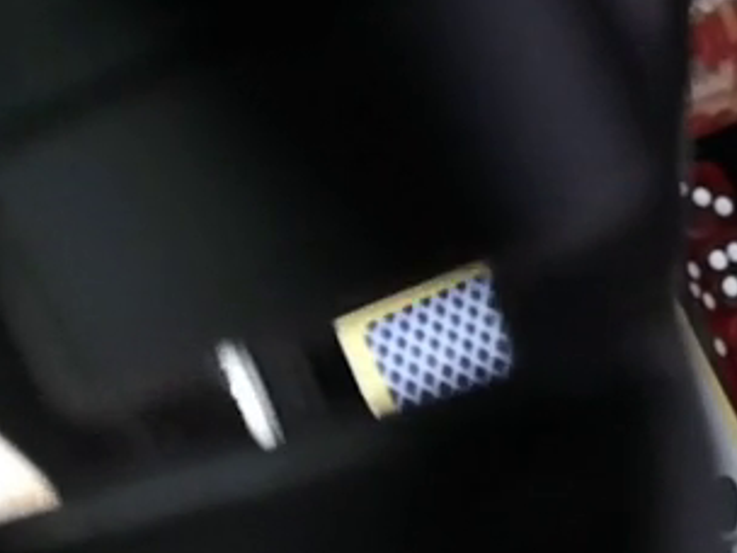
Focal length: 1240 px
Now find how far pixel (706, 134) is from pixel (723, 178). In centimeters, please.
1.0 centimeters
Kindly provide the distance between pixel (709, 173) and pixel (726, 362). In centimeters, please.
3.9 centimeters
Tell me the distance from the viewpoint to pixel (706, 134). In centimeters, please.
24.8 centimeters
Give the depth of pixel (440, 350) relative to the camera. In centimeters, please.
23.1 centimeters
